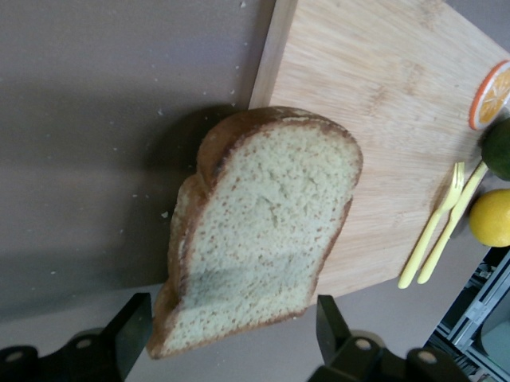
Needed: the hand-frame displacement taking the fingertips to the cutting board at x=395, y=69.
(A) right 4 in, then up 5 in, then forward 1 in
(B) right 4 in, then down 5 in, then forward 1 in
(C) left 4 in, then down 5 in, then forward 1 in
(D) left 4 in, then up 5 in, then forward 1 in
A
Compute the up-down displacement of the bread from the gripper's pointing axis in the gripper's own frame.
(A) up 2 in
(B) down 2 in
A
Camera distance of the bread?
(A) 9 in
(B) 3 in
(C) 4 in
(D) 6 in
D
